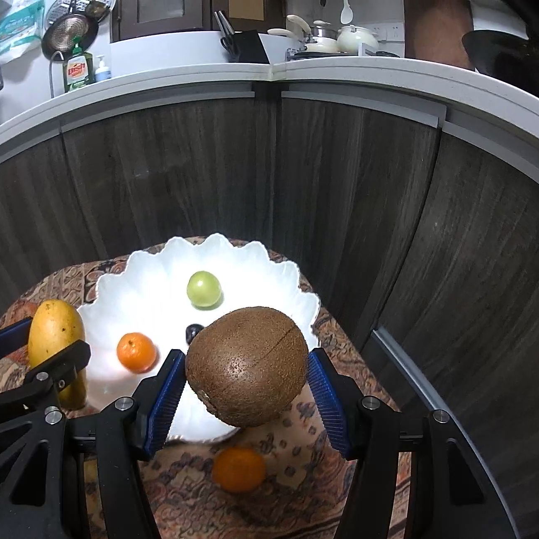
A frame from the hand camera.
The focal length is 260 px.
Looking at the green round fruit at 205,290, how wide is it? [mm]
45 millimetres
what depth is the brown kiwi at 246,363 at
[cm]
10.0 centimetres
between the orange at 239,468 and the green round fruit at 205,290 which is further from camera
the green round fruit
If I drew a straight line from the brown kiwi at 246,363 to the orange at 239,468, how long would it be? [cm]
14.5 centimetres
